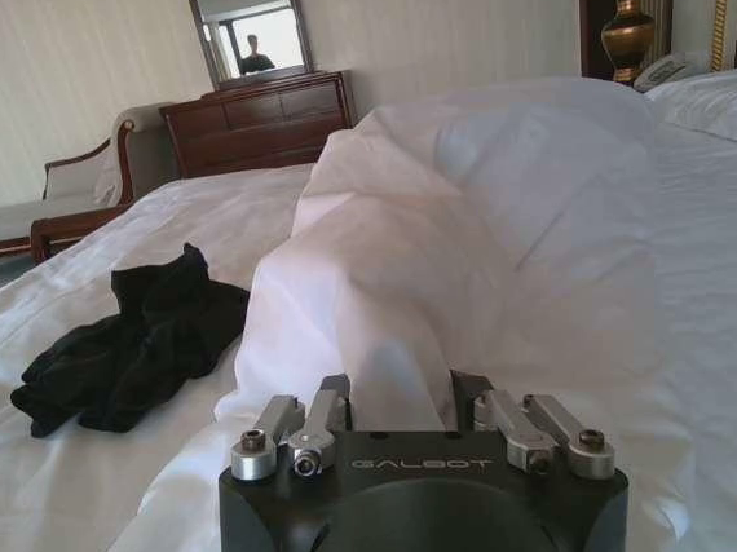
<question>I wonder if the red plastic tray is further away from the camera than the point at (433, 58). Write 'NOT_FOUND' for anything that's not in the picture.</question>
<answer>NOT_FOUND</answer>
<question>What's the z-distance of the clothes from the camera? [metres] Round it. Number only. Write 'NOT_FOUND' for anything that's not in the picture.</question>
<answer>0.6</answer>
